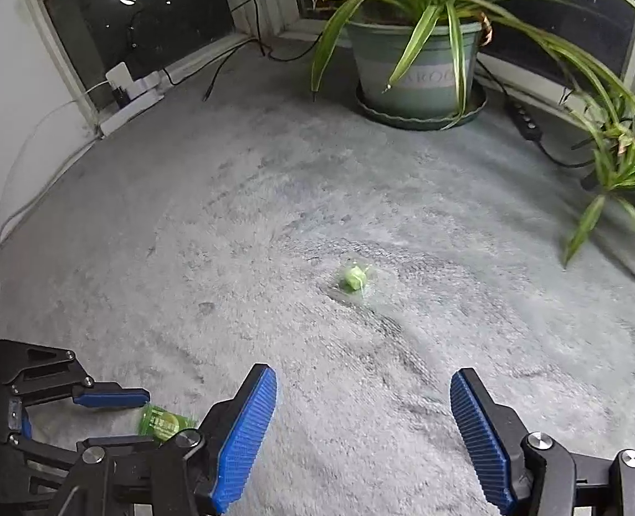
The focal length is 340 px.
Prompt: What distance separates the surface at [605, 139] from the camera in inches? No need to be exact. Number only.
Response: 6

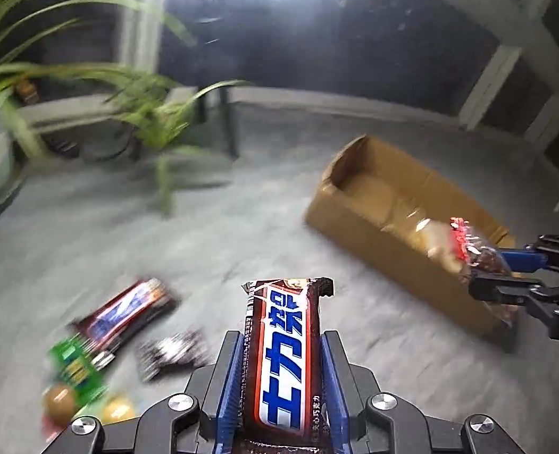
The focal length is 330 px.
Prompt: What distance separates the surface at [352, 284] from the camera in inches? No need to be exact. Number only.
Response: 12

